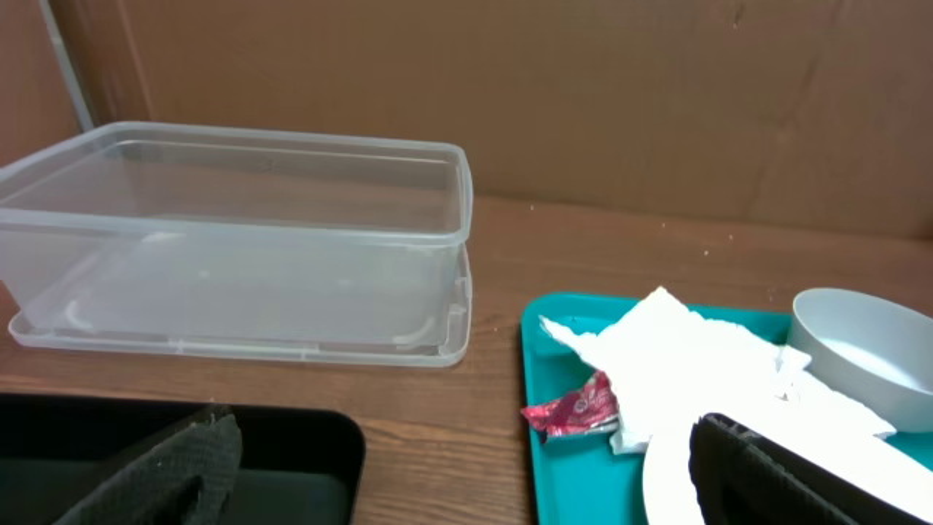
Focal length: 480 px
[request] To set a sponge in the same half of the image as the part of the white napkin at pixel [688, 365], should the robot put it in the right or left half?
[reply] right
[request] Assuming x increases rightward, does the white napkin at pixel [688, 365] have a smaller x-coordinate than the image's centre pixel?
[reply] no
